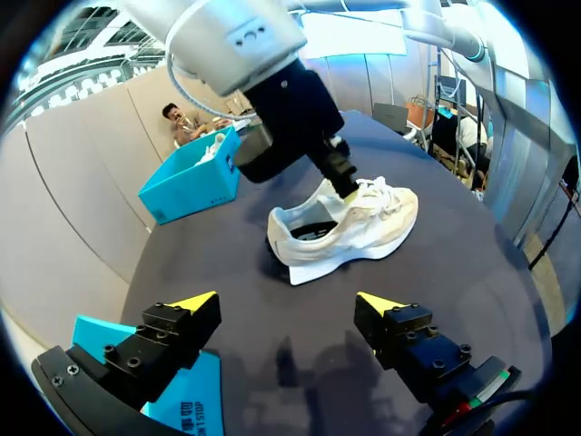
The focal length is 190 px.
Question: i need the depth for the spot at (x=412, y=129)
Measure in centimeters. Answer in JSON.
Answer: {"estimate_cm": 133}

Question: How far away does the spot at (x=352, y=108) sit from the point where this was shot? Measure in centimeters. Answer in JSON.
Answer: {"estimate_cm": 192}

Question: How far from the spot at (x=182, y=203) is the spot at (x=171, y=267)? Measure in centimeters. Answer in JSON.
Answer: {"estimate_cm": 20}

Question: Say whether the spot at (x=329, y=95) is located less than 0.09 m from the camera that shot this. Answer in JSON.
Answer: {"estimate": false}

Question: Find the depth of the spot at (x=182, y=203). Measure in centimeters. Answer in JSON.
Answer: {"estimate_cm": 51}

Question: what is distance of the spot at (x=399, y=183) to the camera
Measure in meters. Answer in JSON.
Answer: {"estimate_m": 0.42}

